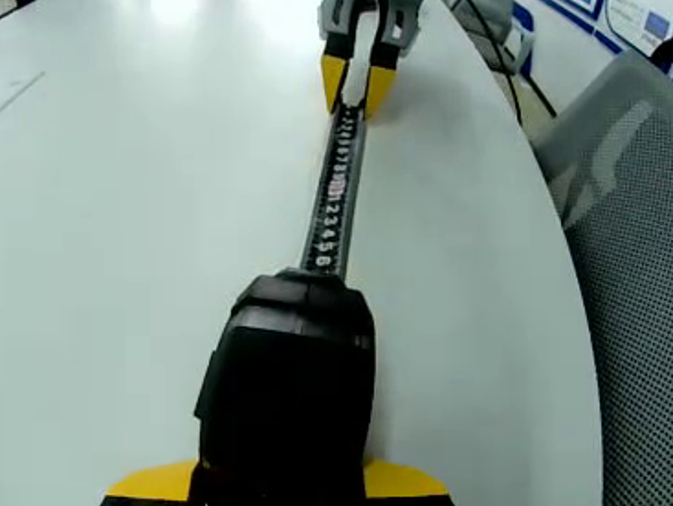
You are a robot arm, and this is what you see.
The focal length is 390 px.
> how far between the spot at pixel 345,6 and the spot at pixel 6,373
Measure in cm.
35.5 cm
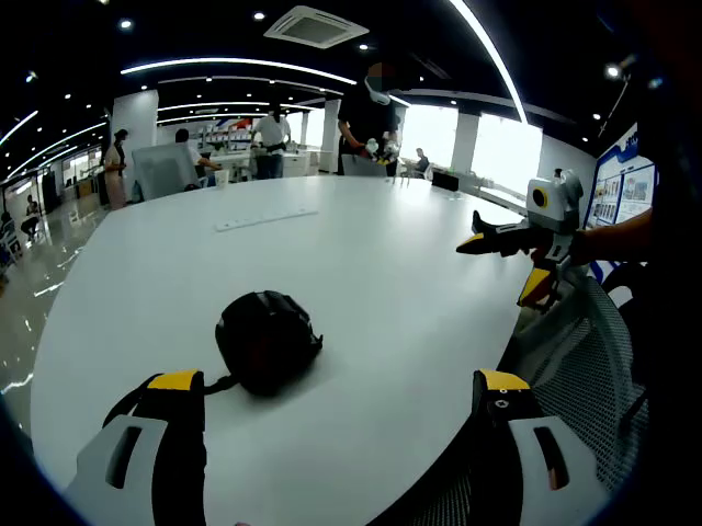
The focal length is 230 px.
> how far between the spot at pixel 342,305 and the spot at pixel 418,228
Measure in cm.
44.3 cm
